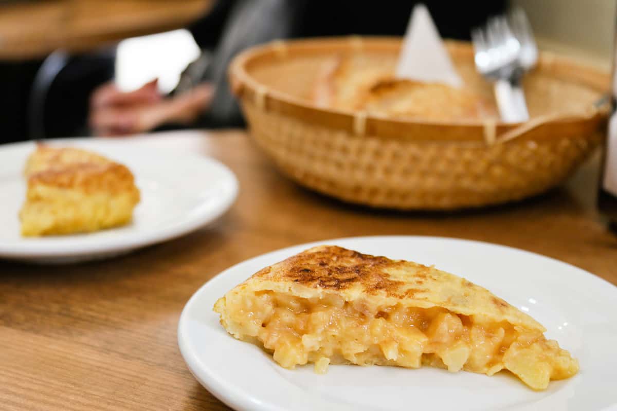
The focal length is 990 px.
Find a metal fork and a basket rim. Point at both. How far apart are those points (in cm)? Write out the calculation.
Metal fork: pixel (506, 60), depth ≈ 74.1 cm
Basket rim: pixel (410, 125), depth ≈ 55.4 cm
Gap in the image plane ≈ 11.1 cm
Depth gap = 74.1 - 55.4 = 18.7 cm
Distance = √(gap in the image plane² + depth gap²) = √(11.1² + 18.7²) = 21.7 cm
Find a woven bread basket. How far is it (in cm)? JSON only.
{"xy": [417, 145], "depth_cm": 56.1}
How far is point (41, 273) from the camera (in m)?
0.523
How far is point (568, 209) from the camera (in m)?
0.615
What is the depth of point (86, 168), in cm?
55.4
